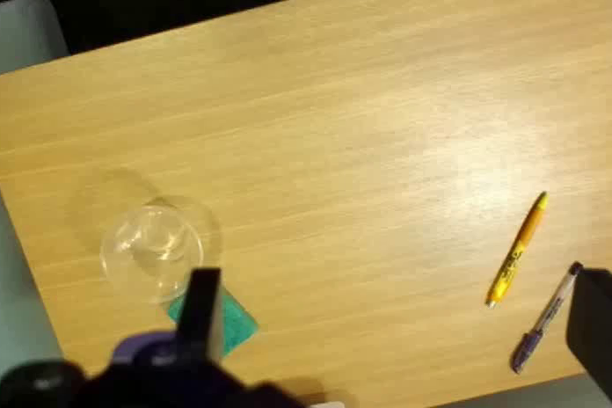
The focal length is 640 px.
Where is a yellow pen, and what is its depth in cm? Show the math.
Location: (504, 278)
Edges: (489, 307), (546, 193)
Size in pixels = √((546 − 489)² + (307 − 193)²) = 127 px
Real size ≈ 13.6 cm
Distance from the camera = focal length × real size / size in pixels = 640 × 13.6 / 127 = 68.5 cm
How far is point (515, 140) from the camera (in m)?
0.66
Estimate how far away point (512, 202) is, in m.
0.68
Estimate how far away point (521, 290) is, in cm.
71.4
